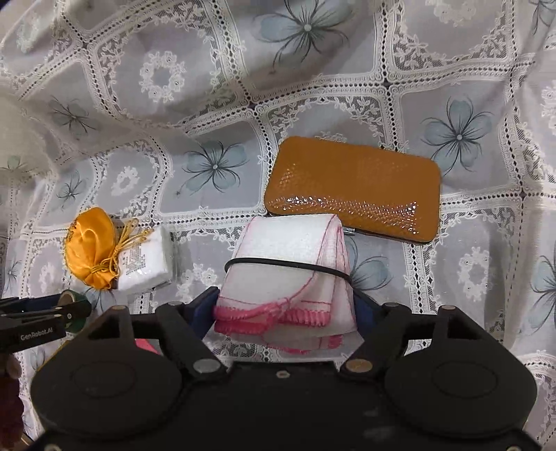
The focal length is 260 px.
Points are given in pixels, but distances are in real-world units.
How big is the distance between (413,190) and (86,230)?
303 millimetres

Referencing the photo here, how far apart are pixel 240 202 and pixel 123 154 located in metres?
0.17

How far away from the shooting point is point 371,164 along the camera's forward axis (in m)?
0.21

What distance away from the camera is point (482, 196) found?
176mm

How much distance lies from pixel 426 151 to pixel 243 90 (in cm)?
17.1

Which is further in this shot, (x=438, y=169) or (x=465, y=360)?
(x=438, y=169)

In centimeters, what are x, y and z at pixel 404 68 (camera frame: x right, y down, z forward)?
(8.9, -11.9, 15.2)

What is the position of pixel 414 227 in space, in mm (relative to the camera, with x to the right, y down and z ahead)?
(103, 0, 190)

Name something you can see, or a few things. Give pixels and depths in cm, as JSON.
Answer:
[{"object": "tape", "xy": [71, 302], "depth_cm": 17.6}, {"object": "pouch", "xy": [88, 250], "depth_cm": 19.7}, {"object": "glossy tan case", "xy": [354, 191], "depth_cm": 20.9}]

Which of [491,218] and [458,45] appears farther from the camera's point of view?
[491,218]

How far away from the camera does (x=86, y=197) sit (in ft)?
0.90

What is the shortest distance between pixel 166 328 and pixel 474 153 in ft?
0.80

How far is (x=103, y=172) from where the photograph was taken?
0.929 ft

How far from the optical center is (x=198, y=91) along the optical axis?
18.6 cm

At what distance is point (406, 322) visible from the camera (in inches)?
3.00

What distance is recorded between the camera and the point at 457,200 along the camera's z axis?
19.8cm

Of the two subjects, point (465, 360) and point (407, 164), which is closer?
point (465, 360)

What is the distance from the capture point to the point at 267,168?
0.25 m
